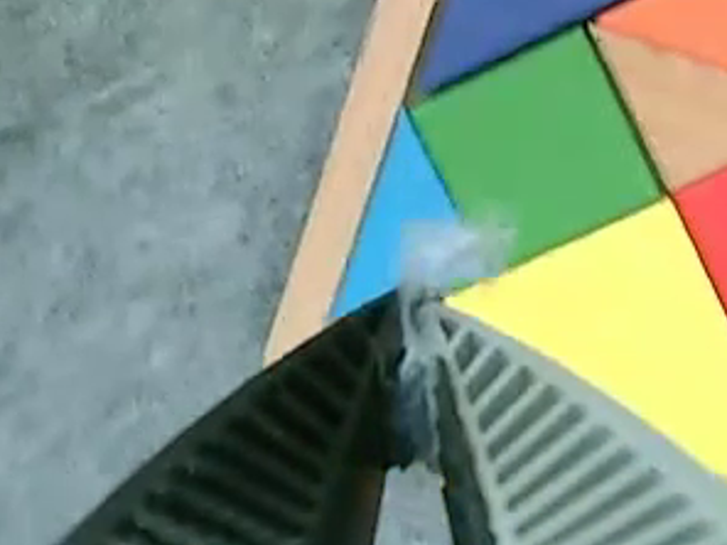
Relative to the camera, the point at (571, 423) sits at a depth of 0.11 metres.
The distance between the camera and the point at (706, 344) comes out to 0.21 metres.
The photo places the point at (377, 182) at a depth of 0.21 metres.
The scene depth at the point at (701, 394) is 0.21 metres.
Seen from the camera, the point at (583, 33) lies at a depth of 0.19 metres.
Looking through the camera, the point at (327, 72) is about 0.21 metres away.
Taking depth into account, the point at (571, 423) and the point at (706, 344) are 0.11 metres apart.
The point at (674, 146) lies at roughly 0.20 metres from the camera.
